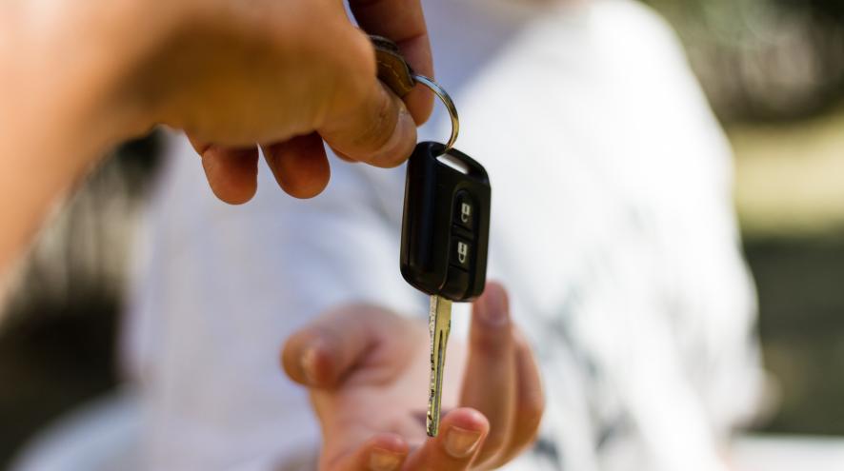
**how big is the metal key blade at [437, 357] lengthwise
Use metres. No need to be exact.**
It measures roughly 0.04 m.

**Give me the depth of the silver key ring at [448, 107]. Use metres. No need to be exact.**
About 0.45 m from the camera.

